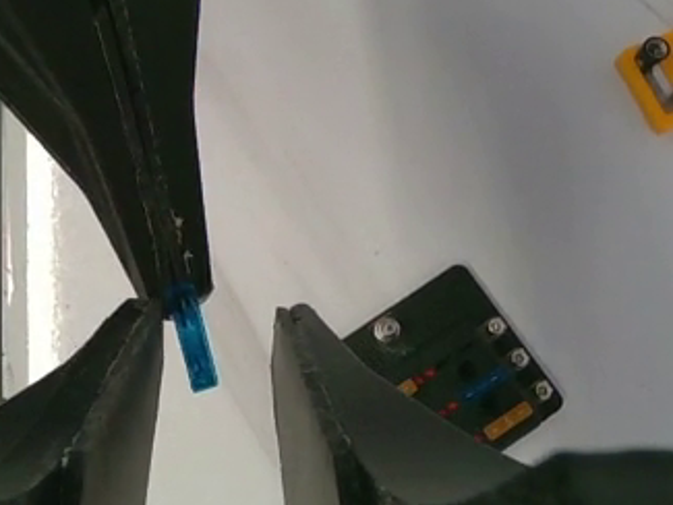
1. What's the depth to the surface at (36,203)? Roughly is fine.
14 in
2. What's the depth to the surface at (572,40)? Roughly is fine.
15 in
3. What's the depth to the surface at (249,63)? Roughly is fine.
15 in
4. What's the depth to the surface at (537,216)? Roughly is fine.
14 in
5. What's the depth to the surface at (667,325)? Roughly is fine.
14 in
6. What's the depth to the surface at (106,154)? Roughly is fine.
5 in
